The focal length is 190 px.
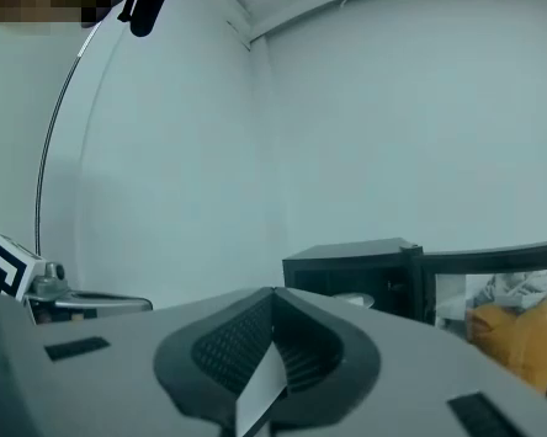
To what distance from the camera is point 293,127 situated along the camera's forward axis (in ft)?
3.44

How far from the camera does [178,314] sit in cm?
7.4

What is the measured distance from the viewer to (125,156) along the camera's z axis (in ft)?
1.63

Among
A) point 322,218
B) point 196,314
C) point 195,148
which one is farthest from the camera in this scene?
point 322,218

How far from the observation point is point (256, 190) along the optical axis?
1.09 meters

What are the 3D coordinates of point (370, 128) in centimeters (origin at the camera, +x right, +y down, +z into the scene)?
(49.9, -45.7, 82.1)

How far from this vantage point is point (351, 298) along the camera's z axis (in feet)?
1.76

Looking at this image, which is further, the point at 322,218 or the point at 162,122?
the point at 322,218

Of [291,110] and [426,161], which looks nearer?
[426,161]

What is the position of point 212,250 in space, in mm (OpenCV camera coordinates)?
(-260, 139, 776)

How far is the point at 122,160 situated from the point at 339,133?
0.99 meters

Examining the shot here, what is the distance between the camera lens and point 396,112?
0.74 metres

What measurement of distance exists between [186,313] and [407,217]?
94.6 cm

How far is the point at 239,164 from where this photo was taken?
0.98 m

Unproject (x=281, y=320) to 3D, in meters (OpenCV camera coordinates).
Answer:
(0.004, 0.060, 0.102)

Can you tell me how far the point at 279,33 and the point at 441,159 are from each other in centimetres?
150.0

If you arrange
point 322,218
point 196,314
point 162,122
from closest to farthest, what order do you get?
1. point 196,314
2. point 162,122
3. point 322,218

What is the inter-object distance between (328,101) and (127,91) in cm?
99.1

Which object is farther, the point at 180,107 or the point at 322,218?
the point at 322,218

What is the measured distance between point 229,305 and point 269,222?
3.310 feet

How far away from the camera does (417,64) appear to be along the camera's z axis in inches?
25.41

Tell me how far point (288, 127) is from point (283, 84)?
35.0 centimetres

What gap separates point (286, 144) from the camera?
1076 millimetres
